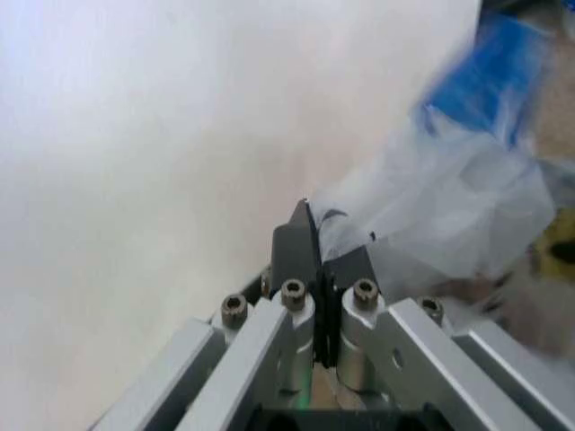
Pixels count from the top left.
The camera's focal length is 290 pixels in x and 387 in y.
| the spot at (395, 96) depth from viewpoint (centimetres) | 55.2 |
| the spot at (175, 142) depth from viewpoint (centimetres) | 37.7 |
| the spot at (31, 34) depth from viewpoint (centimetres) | 26.4 |
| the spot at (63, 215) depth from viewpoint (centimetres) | 34.7 |
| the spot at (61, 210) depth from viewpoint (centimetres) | 34.4 |
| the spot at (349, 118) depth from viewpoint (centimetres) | 51.5 |
